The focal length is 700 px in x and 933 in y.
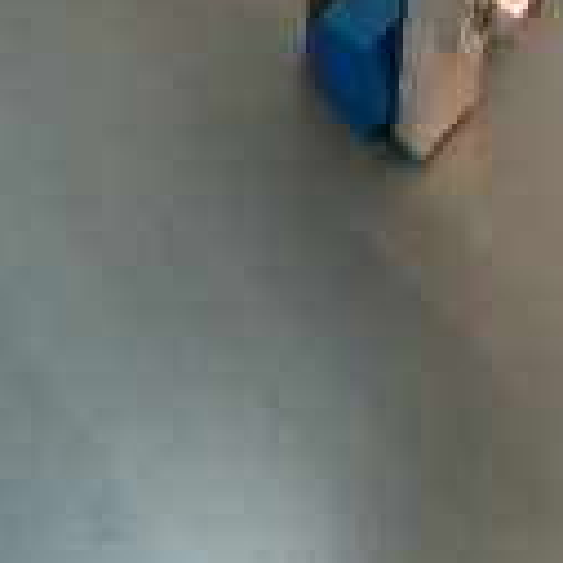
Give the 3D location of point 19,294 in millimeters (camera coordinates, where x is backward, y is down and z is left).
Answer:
(-137, 2, 50)

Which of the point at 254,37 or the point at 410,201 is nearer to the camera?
the point at 410,201

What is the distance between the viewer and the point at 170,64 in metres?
0.16

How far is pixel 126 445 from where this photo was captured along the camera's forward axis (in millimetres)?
123

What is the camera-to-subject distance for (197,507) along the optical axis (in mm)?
118

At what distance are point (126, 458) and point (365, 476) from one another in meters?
0.04

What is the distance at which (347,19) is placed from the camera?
13.6 cm

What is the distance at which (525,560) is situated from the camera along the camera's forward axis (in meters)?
0.11

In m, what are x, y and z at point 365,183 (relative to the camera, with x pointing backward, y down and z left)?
(-0.141, -0.015, -0.017)

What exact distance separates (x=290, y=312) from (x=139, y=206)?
37 millimetres

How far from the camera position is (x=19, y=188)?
148mm

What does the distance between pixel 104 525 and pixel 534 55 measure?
114mm

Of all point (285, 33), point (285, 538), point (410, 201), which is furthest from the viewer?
point (285, 33)

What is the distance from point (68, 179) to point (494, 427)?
3.65 inches

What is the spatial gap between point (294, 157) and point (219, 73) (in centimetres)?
2.6

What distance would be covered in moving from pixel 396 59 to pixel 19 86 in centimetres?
8.6

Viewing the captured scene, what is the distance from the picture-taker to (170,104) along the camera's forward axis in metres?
0.15

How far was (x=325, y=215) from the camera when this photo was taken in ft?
0.45

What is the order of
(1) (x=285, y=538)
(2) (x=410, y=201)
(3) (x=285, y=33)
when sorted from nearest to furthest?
1. (1) (x=285, y=538)
2. (2) (x=410, y=201)
3. (3) (x=285, y=33)

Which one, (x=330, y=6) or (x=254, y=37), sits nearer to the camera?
(x=330, y=6)

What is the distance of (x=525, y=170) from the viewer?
139 millimetres

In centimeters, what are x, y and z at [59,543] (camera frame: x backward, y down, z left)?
(-11.7, 3.1, 3.5)
